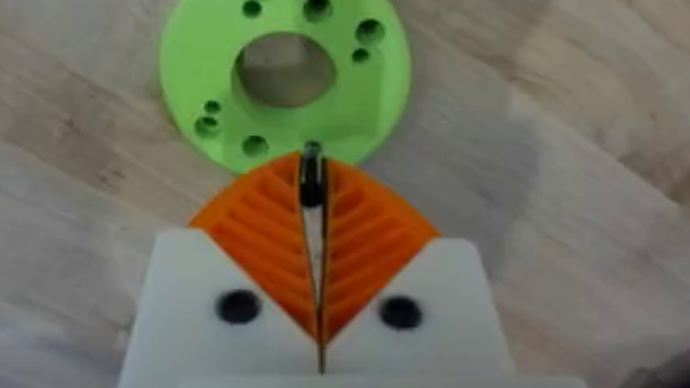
Under 100 millimeters from the camera, the small dark screw at (310, 181)? Format: JSON
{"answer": false}
Compare the depth of the spot at pixel (155, 363) and the spot at pixel (553, 63); which is closer to the camera? Format: JSON
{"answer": "spot at pixel (155, 363)"}
Please tell me whether the spot at pixel (577, 47) or the lime-green disc at (192, 48) is farther from the camera. Format: JSON
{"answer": "spot at pixel (577, 47)"}
The spot at pixel (484, 39) is it farther from camera than the spot at pixel (638, 184)? Format: JSON
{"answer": false}
